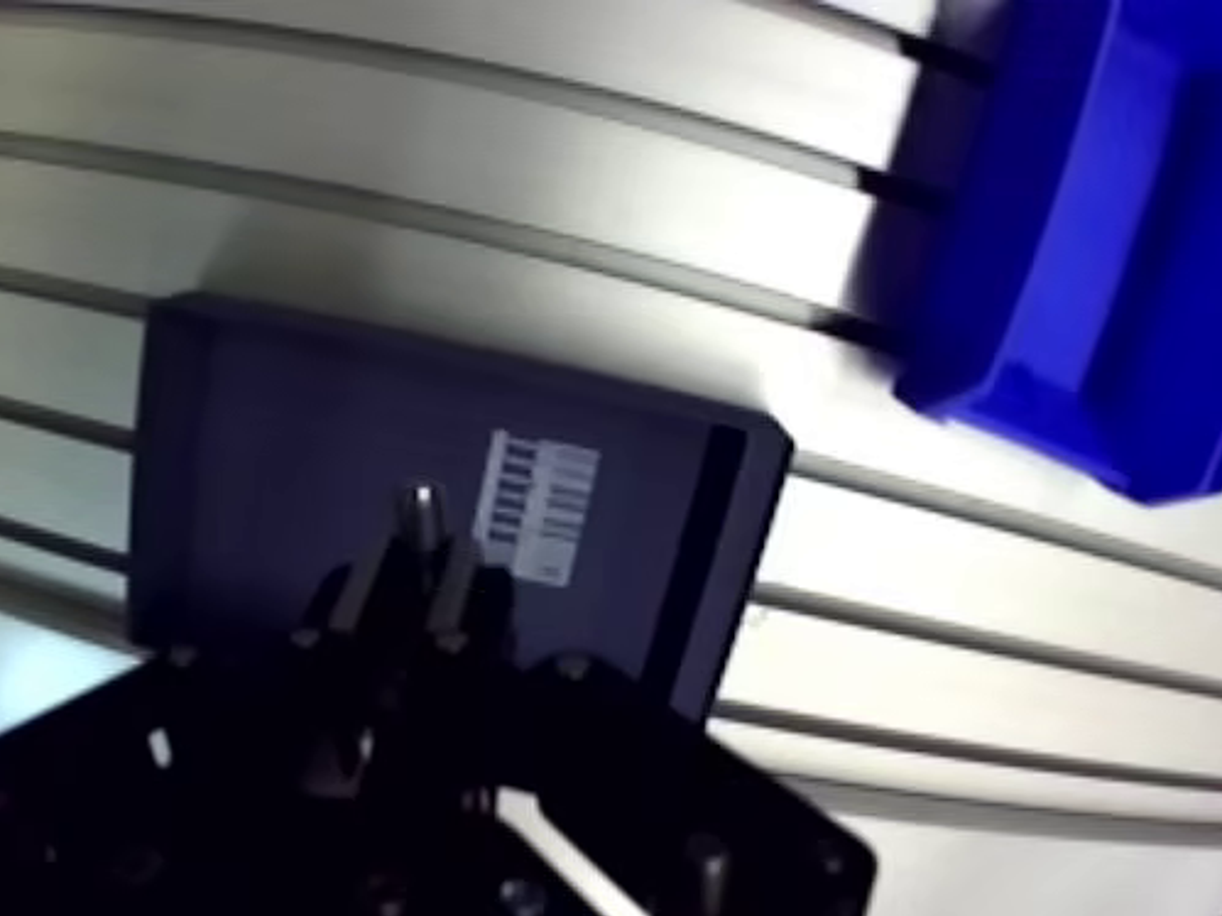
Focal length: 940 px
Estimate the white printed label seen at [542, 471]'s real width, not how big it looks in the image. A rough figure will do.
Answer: 4 centimetres
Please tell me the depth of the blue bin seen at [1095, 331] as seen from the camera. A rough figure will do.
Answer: 31 centimetres
